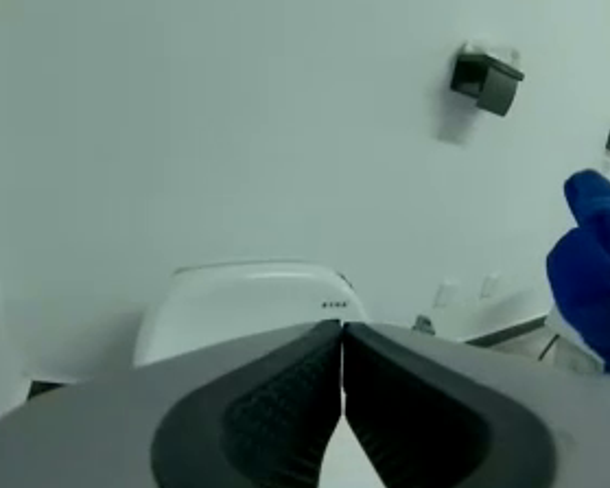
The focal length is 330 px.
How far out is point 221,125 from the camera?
652mm

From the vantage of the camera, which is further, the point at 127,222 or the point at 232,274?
the point at 127,222

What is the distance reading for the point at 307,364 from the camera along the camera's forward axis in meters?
0.095

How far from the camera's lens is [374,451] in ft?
0.342

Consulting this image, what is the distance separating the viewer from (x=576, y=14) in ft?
2.550

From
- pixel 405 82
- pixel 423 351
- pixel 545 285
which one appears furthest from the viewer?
pixel 545 285

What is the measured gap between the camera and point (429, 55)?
70.7 cm

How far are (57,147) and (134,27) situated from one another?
28.4 centimetres

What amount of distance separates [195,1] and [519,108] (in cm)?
99.6

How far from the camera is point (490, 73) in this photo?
0.678 metres

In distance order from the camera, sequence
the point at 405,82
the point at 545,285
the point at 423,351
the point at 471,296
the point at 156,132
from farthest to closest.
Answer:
1. the point at 545,285
2. the point at 471,296
3. the point at 405,82
4. the point at 156,132
5. the point at 423,351

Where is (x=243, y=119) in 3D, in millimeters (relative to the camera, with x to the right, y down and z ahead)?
(-134, -258, 659)

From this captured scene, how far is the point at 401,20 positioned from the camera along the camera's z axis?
64.4 centimetres

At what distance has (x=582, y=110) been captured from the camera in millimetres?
993

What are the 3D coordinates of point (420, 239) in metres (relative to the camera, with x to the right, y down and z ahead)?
(0.347, -0.005, 0.965)

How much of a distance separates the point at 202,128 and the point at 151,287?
1.291 feet

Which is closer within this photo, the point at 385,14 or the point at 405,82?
the point at 385,14

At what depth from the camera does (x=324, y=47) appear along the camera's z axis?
0.630 m

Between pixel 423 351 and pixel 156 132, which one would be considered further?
pixel 156 132

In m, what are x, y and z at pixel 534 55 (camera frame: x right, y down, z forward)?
(0.756, -0.584, 0.805)

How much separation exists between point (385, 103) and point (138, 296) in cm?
75.7

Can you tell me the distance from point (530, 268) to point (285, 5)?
1375 mm

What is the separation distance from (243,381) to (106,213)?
0.720 meters
